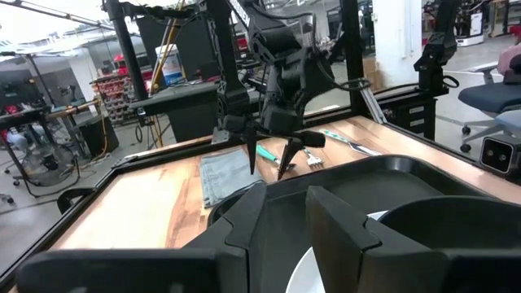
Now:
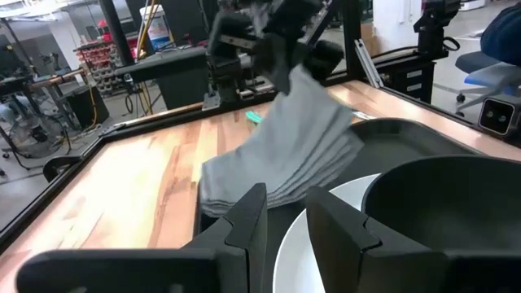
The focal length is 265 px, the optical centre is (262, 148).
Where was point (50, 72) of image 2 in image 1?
[66, 103]
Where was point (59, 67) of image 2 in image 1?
[75, 99]
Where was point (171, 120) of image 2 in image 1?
[181, 153]
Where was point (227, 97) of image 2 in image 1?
[235, 131]
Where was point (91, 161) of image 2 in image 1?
[103, 193]
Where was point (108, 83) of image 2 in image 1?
[120, 113]
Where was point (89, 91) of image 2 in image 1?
[102, 121]
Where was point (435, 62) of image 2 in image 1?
[436, 98]
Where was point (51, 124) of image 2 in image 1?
[63, 153]
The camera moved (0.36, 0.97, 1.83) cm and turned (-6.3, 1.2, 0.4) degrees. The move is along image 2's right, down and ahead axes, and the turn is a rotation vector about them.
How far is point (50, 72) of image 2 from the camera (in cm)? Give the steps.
Match in image 1: (66, 103)
Lens distortion: small
Corrected for the turn = (66, 103) rotated by (6.3, -1.2, -0.4) degrees = (52, 73)
Shift in x = 52 − 50 = 2 px, too small to triangulate
Depth ≈ 340.2 cm
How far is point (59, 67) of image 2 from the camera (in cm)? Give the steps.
Match in image 1: (75, 99)
Lens distortion: small
Corrected for the turn = (75, 99) rotated by (6.3, -1.2, -0.4) degrees = (61, 68)
Shift in x = 61 − 59 = 2 px, too small to triangulate
Depth ≈ 352.0 cm
